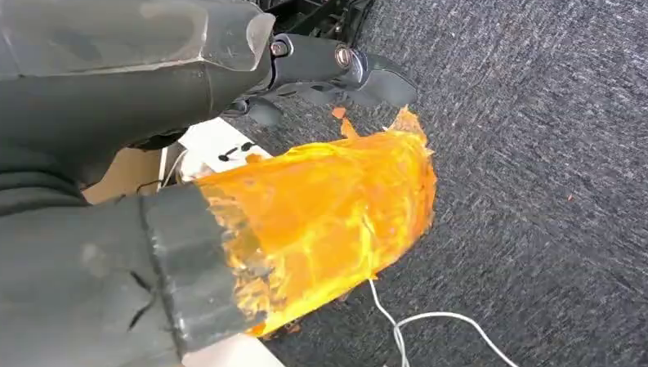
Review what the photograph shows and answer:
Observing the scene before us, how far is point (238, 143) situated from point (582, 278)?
2.309 ft

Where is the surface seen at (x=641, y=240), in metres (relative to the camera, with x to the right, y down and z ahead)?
(0.472, 0.085, 0.507)

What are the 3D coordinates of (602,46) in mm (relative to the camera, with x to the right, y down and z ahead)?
(379, -186, 471)

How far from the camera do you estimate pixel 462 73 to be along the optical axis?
21.93 inches

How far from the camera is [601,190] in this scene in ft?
1.69

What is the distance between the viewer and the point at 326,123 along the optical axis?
0.70m

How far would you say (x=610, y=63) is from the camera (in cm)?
47.1

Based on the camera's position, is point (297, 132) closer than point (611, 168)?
No

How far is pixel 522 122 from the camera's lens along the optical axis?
53.8cm

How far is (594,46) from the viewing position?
47.4 cm

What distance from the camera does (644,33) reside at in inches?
17.66

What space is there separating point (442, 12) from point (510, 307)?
52.3 centimetres

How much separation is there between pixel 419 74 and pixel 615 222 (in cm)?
37.7

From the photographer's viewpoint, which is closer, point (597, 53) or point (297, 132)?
point (597, 53)

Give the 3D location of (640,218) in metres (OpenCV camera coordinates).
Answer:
(0.464, 0.052, 0.501)

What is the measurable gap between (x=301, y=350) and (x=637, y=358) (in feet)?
2.29

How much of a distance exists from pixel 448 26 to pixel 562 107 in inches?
8.26

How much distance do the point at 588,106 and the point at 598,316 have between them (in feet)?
1.13

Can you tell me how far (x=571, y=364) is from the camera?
59.5 centimetres

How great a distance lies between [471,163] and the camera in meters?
0.59
